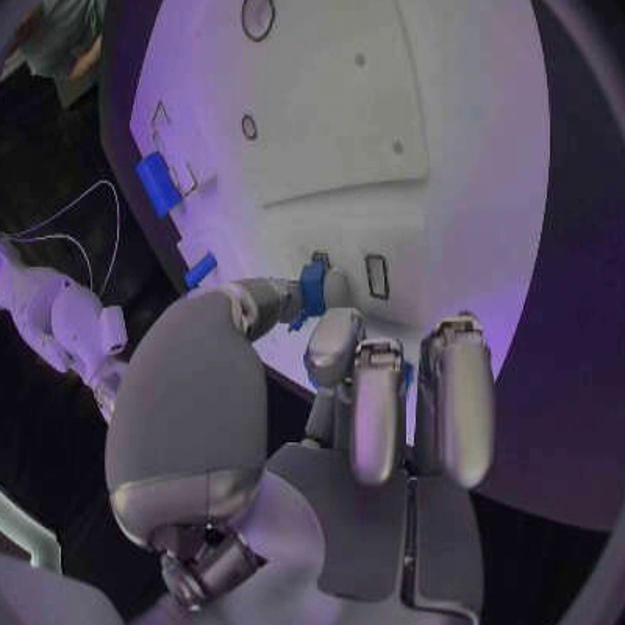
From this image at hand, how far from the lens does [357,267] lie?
0.395 ft

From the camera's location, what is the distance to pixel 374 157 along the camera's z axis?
0.08 m

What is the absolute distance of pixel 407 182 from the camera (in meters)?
0.08

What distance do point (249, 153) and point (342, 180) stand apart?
0.207 feet

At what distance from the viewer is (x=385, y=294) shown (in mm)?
118

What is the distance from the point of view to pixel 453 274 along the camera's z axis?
0.301 feet

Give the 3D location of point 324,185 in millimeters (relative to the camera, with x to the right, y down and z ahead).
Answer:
(6, -51, 99)

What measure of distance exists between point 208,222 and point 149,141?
0.13 meters

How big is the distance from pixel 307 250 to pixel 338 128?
0.07 meters

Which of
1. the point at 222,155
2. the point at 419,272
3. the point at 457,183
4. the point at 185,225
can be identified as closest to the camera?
the point at 457,183

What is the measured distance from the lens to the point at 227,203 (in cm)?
16.6

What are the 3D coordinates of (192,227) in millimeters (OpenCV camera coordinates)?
(-148, -87, 233)

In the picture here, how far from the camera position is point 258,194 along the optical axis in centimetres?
13.0

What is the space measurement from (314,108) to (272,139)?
0.03 meters

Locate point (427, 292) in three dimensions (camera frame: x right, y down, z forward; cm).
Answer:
(6.2, -0.9, 10.6)

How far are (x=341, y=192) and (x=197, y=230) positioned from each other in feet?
0.66

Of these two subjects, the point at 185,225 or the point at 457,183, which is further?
the point at 185,225

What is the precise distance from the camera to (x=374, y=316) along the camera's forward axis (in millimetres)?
134

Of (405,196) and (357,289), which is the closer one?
(405,196)

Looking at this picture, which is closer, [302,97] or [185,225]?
[302,97]

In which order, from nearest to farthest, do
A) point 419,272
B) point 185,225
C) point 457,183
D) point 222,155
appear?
point 457,183 < point 419,272 < point 222,155 < point 185,225

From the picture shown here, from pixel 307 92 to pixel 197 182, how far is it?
11.2 cm

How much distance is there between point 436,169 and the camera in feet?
0.23
